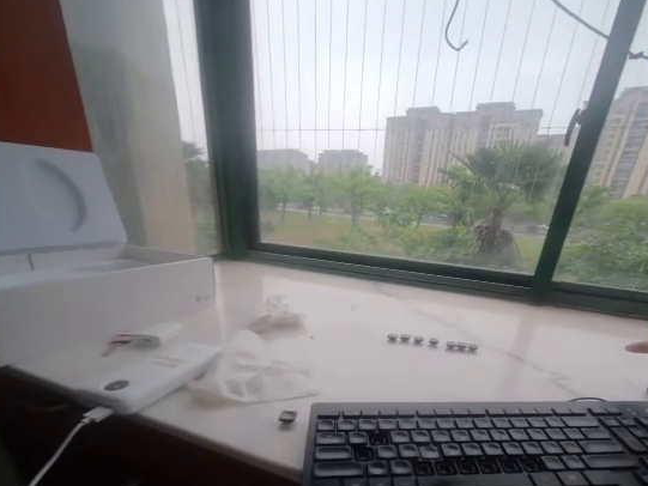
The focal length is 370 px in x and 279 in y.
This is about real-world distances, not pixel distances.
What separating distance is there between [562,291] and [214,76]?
1.131m

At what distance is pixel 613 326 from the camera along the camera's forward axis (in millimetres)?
684

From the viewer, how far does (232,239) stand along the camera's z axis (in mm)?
1265

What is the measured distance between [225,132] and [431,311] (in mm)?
873

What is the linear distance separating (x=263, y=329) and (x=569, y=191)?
0.710 metres

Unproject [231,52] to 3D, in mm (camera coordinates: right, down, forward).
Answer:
(-211, -607, 1159)

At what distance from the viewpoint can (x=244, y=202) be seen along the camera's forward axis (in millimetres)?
1251

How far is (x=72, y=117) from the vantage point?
788 mm

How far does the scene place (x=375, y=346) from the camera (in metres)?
0.557

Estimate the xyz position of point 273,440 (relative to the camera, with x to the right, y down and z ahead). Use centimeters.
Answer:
(-5.0, 24.4, 31.8)

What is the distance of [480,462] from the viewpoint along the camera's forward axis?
25.3cm

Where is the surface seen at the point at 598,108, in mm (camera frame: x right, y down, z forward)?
(510, -325, 701)

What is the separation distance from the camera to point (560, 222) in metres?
0.758

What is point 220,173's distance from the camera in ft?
4.075

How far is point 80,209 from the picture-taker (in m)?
0.798
